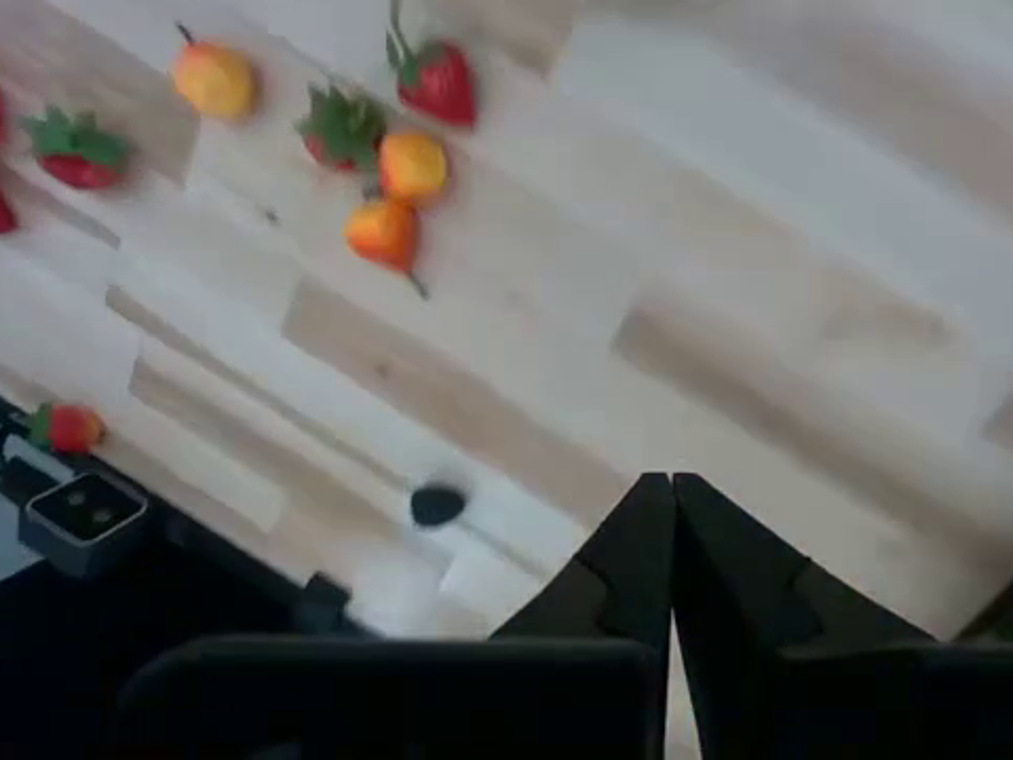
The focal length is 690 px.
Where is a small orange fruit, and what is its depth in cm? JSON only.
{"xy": [416, 169], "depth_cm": 28.9}
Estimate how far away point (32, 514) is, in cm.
36.5
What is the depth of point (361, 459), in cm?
37.1
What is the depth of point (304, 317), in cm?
35.1
